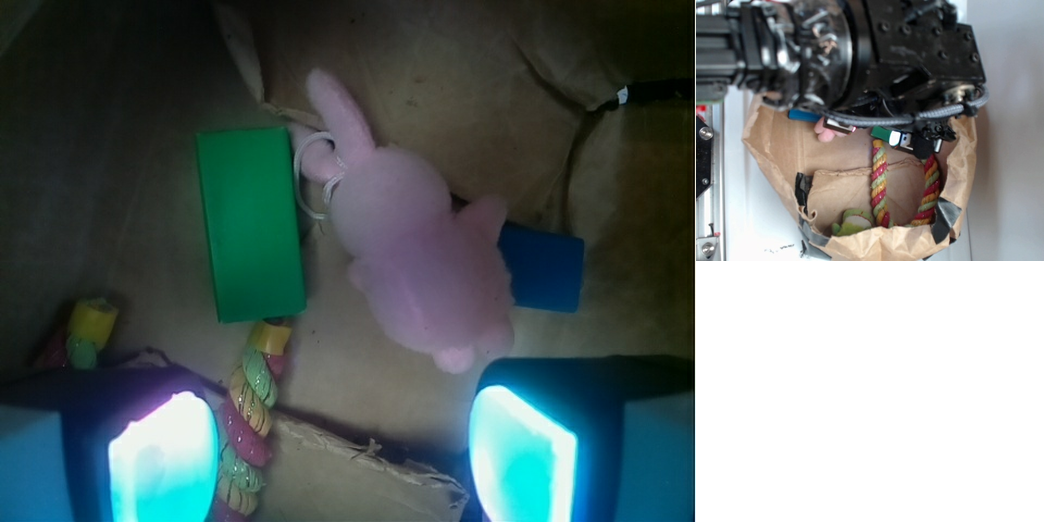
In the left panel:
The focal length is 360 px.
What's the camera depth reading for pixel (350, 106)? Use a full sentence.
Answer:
Relative to the camera, pixel (350, 106) sits at a depth of 115 millimetres.
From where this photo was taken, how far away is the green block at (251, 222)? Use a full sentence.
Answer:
The camera sees the green block at (251, 222) at a depth of 117 millimetres.
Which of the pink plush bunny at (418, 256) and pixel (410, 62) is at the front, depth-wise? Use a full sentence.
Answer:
Of the two, the pink plush bunny at (418, 256) and pixel (410, 62), the one nearest the camera is the pink plush bunny at (418, 256).
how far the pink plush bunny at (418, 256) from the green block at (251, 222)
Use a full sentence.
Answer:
The Euclidean distance from the pink plush bunny at (418, 256) to the green block at (251, 222) measures 54 millimetres.
